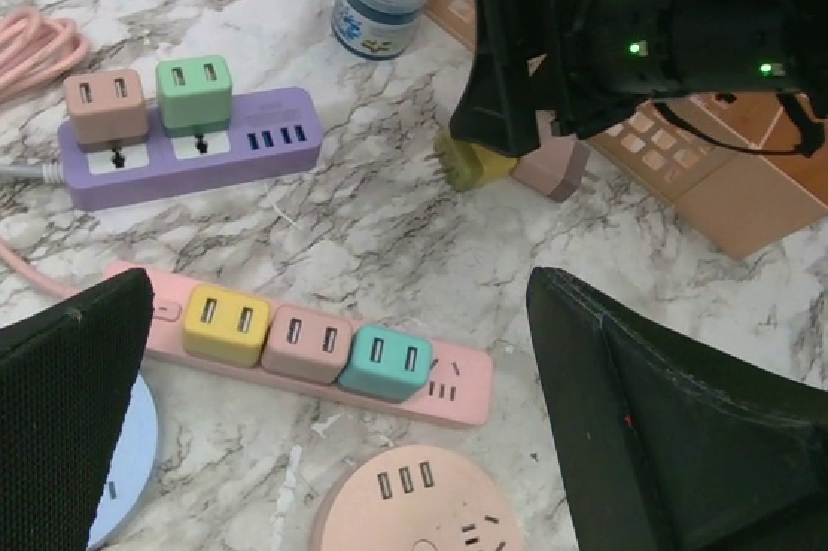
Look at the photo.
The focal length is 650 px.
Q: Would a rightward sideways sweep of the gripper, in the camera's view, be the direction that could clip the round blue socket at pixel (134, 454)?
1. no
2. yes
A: 1
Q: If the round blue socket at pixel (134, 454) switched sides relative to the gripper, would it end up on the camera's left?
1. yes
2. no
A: 2
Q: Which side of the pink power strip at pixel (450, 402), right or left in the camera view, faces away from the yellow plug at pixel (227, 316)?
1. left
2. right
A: 2
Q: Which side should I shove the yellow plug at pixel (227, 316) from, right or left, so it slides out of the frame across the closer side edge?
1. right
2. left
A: 1
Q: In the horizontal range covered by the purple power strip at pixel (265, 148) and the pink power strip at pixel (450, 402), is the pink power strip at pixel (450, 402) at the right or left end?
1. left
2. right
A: 2
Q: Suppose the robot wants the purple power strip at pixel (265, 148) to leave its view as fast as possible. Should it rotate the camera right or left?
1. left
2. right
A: 2
